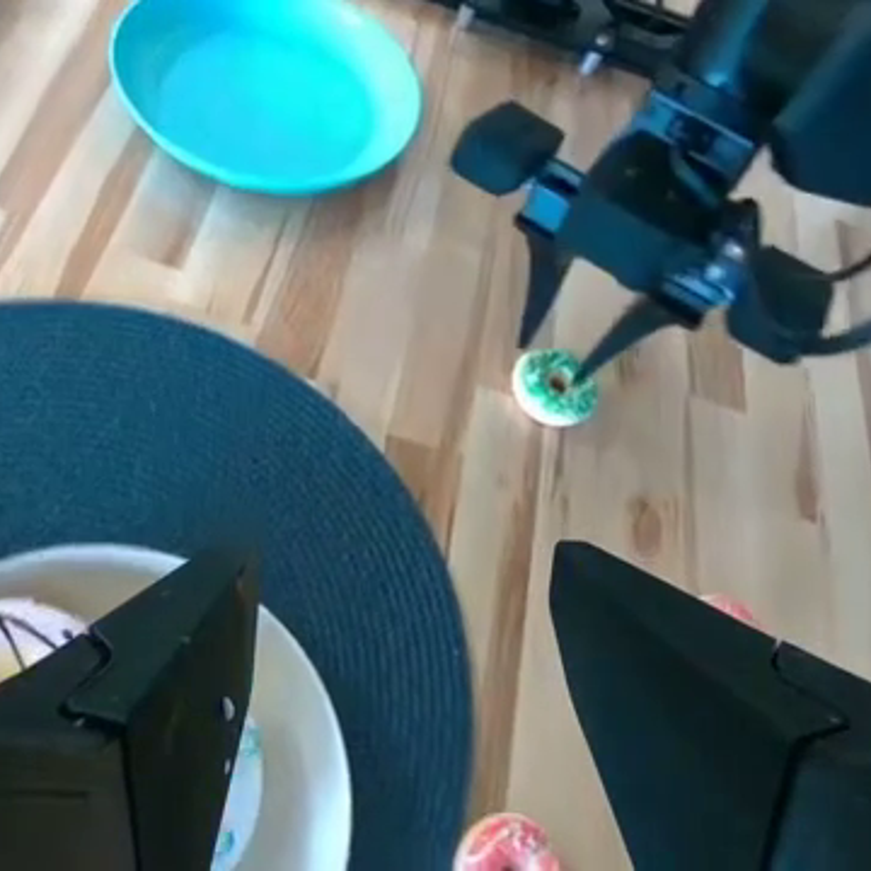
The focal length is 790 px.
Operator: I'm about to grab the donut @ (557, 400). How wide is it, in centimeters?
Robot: 5.0 centimeters
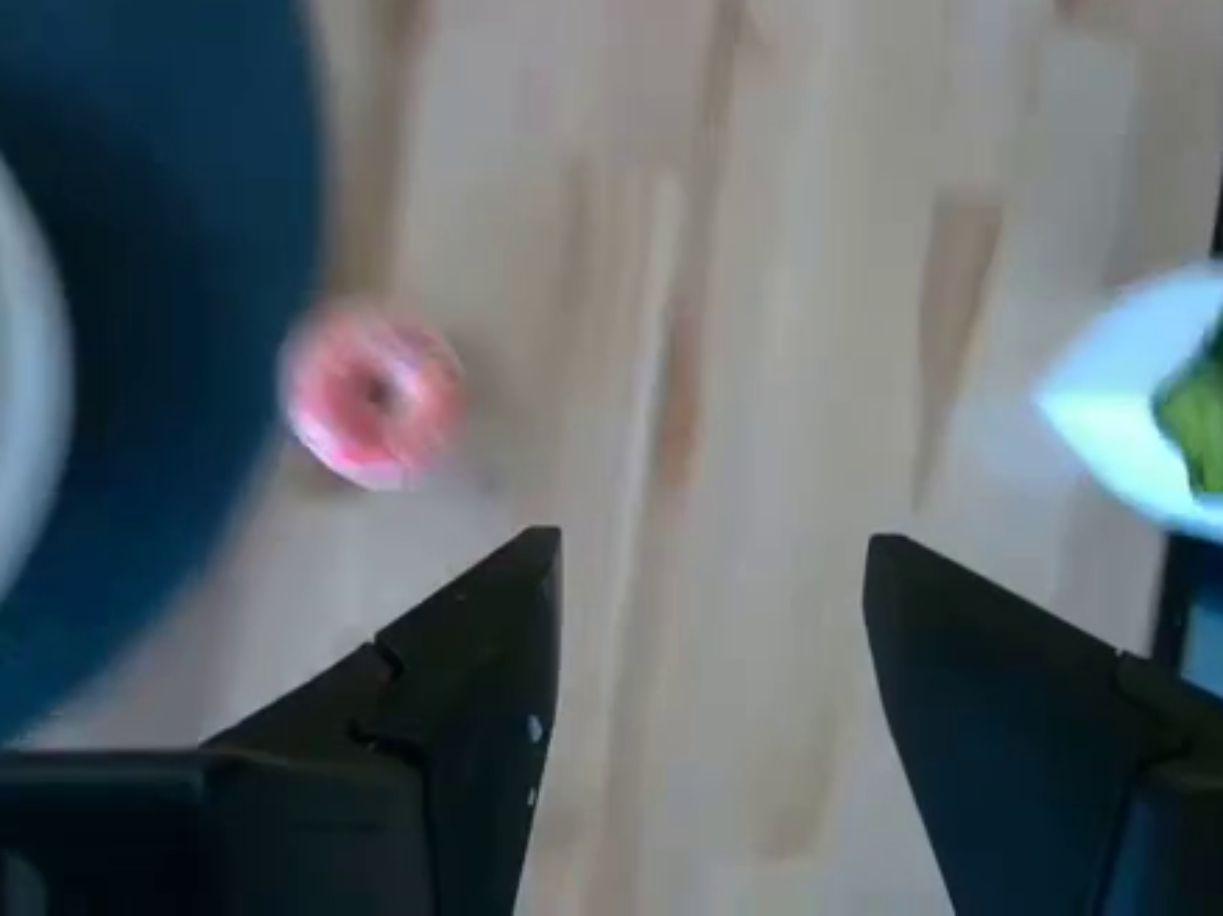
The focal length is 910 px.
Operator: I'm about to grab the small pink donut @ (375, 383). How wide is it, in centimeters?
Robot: 5.0 centimeters
